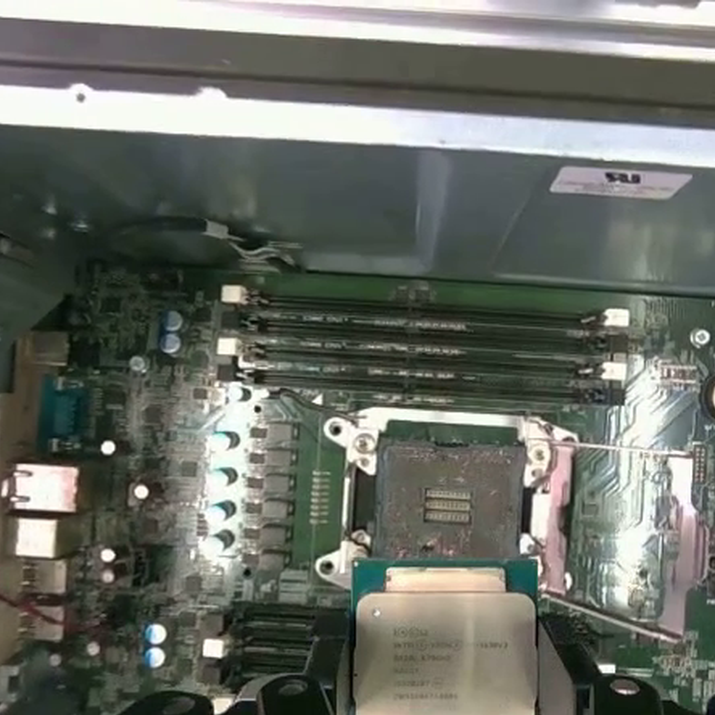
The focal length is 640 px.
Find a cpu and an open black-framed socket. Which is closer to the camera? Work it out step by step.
Cpu: pixel (445, 657), depth ≈ 15.0 cm
Open black-framed socket: pixel (442, 498), depth ≈ 25.7 cm
Compare the depths: 15.0 < 25.7
Answer: cpu
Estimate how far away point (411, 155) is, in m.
0.119
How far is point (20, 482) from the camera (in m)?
0.230
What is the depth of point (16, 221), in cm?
18.3
